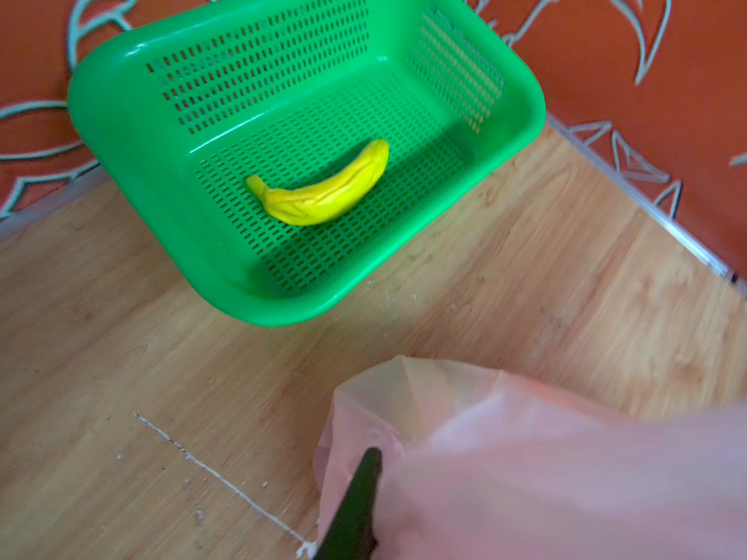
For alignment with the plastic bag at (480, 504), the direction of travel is right.
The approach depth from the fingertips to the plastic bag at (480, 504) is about one centimetre.
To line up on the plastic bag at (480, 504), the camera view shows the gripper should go down.
